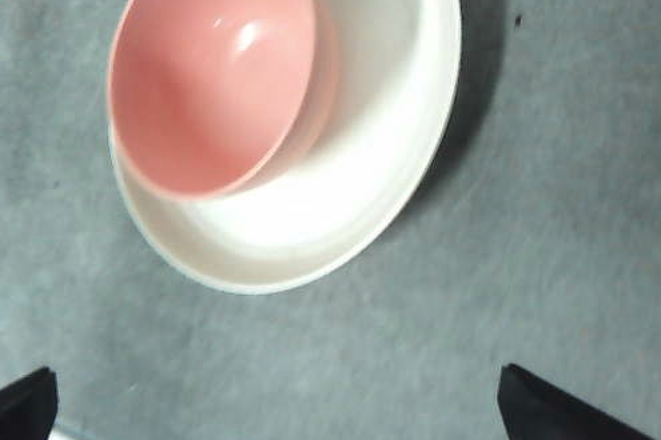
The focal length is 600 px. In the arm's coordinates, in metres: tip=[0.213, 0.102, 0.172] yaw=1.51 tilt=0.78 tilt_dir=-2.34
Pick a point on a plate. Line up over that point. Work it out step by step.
Plate: pixel (265, 239)
Going straight down, the gripper lands at: (503, 349)
Gap right in the picture ≈ -0.112 m
Gap up in the picture ≈ 0.049 m
Picture right, in the arm's axes = (cos(yaw), sin(yaw)) = (cos(1.51), sin(1.51)) = (0.061, 0.998)
Picture up, in the arm's axes = (-sin(yaw), cos(yaw)) = (-0.998, 0.061)
Move = gap right × picture right + gap up × picture up = -0.112 × (0.061, 0.998) + 0.049 × (-0.998, 0.061) = (-0.056, -0.109) m
Target = tip + move = (0.213, 0.102) + (-0.056, -0.109) = (0.157, -0.007) m
Length of the move = √((-0.056)² + (-0.109)²) = 0.123 m
Lined up already (within 0.02 m)? 0.123 ≥ 0.02, so no
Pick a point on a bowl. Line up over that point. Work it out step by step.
Bowl: pixel (221, 75)
Going straight down, the gripper lands at: (503, 349)
Gap right in the picture ≈ -0.140 m
Gap up in the picture ≈ 0.140 m
Picture right, in the arm's axes = (cos(yaw), sin(yaw)) = (cos(1.51), sin(1.51)) = (0.061, 0.998)
Picture up, in the arm's axes = (-sin(yaw), cos(yaw)) = (-0.998, 0.061)
Move = gap right × picture right + gap up × picture up = -0.140 × (0.061, 0.998) + 0.140 × (-0.998, 0.061) = (-0.148, -0.131) m
Target = tip + move = (0.213, 0.102) + (-0.148, -0.131) = (0.065, -0.029) m
Length of the move = √((-0.148)² + (-0.131)²) = 0.198 m
Lined up already (within 0.02 m)? 0.198 ≥ 0.02, so no
